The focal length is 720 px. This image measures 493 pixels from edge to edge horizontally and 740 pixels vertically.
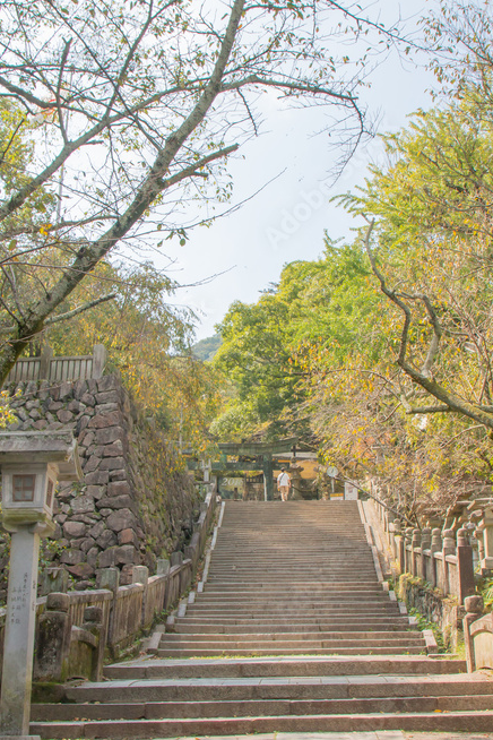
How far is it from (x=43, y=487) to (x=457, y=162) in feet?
30.2

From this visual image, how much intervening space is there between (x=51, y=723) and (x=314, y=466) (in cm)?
2308

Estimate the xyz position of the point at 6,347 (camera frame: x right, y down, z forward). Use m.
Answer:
(-1.71, -0.16, 5.11)

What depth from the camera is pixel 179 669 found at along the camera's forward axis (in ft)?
29.7

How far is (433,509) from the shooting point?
16.6 metres

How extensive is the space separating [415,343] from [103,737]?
8.53 m

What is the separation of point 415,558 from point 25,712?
1001cm

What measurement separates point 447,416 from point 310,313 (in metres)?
12.5

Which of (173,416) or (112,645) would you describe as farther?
(173,416)

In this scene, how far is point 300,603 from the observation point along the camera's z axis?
14.7 metres

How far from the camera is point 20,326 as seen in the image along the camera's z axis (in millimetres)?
5020

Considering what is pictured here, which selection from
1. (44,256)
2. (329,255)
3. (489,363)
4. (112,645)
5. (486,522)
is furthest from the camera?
(329,255)

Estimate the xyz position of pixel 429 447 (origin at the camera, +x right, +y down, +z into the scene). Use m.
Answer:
(3.02, 1.28, 11.84)

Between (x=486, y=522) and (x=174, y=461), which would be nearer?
(x=486, y=522)

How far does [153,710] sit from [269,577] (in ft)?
34.6

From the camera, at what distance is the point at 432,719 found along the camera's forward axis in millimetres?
6089

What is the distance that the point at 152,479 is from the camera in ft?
59.0

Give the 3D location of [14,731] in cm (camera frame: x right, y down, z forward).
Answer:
(-181, 282, 559)

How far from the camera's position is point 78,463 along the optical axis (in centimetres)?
659

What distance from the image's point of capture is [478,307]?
10.5 metres

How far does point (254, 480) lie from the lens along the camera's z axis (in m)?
35.6

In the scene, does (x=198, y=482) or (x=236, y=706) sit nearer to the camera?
(x=236, y=706)

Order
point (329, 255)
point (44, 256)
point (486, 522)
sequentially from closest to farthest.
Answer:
point (44, 256) < point (486, 522) < point (329, 255)
